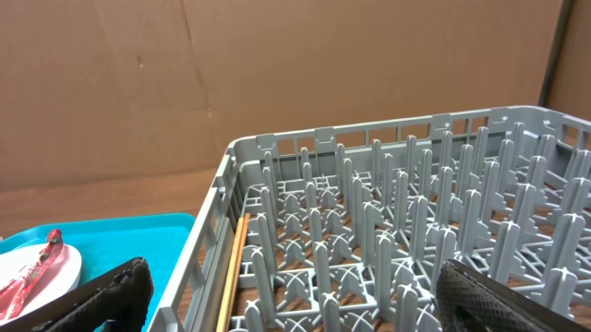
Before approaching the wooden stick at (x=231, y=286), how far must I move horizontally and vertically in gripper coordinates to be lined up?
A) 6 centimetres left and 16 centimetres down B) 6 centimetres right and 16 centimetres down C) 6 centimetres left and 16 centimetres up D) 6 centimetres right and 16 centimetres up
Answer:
A)
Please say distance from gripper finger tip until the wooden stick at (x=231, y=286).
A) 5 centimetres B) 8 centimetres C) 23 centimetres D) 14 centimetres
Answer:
C)
